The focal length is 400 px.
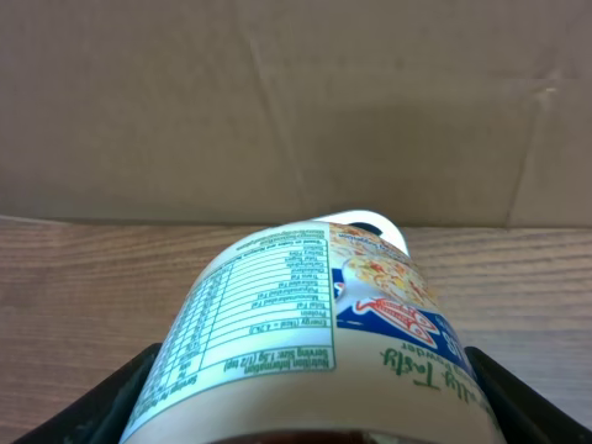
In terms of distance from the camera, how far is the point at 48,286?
1.179 feet

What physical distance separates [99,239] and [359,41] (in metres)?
0.298

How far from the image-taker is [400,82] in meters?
0.209

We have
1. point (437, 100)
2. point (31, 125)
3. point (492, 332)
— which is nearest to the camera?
point (437, 100)

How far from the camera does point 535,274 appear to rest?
0.256 meters

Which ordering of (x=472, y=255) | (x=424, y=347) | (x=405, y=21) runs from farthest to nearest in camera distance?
(x=472, y=255) > (x=405, y=21) > (x=424, y=347)

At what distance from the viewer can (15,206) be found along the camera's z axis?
42.6cm

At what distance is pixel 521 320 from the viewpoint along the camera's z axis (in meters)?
0.244

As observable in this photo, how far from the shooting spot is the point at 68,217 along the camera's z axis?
407mm

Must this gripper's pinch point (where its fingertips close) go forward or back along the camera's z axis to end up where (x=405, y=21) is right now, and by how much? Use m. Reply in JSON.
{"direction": "forward", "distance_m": 0.087}

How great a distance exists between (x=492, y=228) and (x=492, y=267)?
0.030m

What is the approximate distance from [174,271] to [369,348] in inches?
11.38

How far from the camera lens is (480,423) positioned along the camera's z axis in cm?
6.0

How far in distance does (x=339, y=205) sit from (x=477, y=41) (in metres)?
0.154

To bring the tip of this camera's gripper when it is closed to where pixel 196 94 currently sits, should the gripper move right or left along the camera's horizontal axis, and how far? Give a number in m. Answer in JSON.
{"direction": "left", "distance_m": 0.068}

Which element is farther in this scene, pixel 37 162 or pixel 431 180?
pixel 37 162

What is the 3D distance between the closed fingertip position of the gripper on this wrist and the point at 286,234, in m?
0.033

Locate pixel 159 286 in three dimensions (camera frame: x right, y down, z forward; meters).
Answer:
(-0.108, 0.052, 0.328)

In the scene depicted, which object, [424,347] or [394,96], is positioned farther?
[394,96]

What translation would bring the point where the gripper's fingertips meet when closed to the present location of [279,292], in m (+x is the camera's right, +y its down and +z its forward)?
(-0.010, -0.021, -0.016)

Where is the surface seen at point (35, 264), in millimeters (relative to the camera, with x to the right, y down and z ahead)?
(-235, 38, 379)

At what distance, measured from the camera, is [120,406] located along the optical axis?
0.068 meters

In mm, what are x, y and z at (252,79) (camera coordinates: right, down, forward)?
(-25, -82, 230)

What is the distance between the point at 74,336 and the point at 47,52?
204mm

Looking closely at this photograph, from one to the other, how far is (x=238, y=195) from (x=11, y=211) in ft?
0.880

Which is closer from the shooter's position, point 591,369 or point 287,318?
point 287,318

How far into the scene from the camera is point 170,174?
1.070 feet
